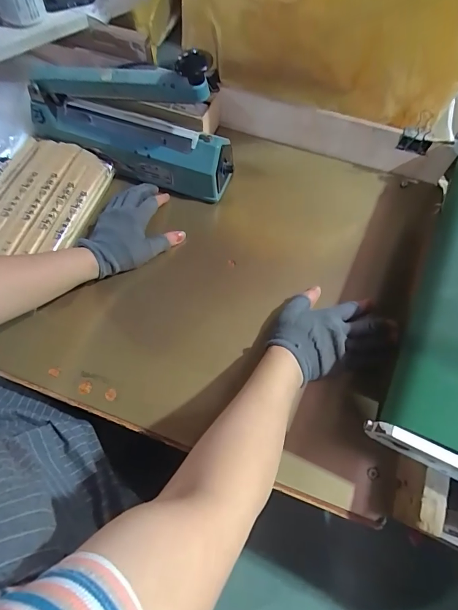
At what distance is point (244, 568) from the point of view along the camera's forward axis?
80.8cm

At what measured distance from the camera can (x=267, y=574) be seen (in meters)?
0.808

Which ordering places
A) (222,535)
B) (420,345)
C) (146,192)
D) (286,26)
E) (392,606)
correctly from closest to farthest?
1. (222,535)
2. (420,345)
3. (286,26)
4. (146,192)
5. (392,606)

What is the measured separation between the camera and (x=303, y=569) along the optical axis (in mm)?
816

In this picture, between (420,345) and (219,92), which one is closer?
(420,345)

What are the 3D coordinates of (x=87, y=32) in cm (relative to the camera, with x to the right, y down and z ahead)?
(-21.8, -42.1, 55.9)

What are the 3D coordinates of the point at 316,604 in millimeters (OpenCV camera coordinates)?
(185, 632, 794)

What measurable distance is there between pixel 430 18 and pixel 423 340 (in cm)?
36.4

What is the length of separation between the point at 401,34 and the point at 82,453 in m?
0.624

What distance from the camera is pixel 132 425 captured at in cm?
44.6

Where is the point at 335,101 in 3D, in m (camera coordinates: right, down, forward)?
(0.165, -0.315, 0.570)

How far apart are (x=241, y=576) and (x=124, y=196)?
80.9 centimetres

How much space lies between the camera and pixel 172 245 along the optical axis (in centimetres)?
53.7

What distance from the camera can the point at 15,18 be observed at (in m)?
0.515

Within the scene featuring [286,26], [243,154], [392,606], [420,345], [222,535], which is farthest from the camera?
[392,606]

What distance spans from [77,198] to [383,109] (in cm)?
47.8

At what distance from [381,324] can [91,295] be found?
0.394 metres

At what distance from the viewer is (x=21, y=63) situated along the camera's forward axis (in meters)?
0.596

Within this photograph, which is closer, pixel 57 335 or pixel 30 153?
pixel 57 335

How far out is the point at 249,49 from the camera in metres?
0.522

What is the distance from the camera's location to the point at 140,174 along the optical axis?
0.562m

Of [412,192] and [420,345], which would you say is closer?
[420,345]

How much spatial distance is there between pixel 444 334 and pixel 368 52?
36.8 cm
